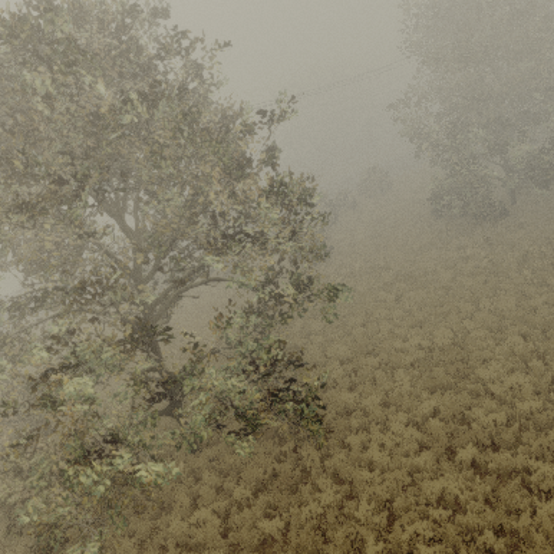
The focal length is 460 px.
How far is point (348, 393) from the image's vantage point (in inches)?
633

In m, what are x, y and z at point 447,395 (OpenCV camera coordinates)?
(5.14, 3.49, 14.99)

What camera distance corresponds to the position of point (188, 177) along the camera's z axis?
38.6 ft

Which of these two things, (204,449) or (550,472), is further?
(204,449)

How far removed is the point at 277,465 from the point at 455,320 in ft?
30.8

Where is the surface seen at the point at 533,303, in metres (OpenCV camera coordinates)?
(9.68, 0.85, 18.41)

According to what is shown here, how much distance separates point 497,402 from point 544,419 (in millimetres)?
1258

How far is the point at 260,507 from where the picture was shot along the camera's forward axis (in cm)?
1283

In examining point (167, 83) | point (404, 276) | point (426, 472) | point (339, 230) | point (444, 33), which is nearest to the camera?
point (167, 83)

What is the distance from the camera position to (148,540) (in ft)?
41.9

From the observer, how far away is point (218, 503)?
42.2 feet

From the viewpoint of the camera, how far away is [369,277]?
23886 millimetres

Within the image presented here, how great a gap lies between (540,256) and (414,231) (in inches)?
357

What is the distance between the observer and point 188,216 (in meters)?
12.4

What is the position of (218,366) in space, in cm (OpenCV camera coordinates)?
(-253, 366, 2001)

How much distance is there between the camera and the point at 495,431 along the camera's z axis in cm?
1333

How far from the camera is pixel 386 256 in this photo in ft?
90.6

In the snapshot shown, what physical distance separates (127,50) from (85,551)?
423 inches

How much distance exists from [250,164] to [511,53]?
23.6m

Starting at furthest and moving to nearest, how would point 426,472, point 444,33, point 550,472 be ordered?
1. point 444,33
2. point 426,472
3. point 550,472

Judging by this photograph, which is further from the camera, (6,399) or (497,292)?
(497,292)

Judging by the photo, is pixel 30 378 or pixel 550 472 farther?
pixel 550 472
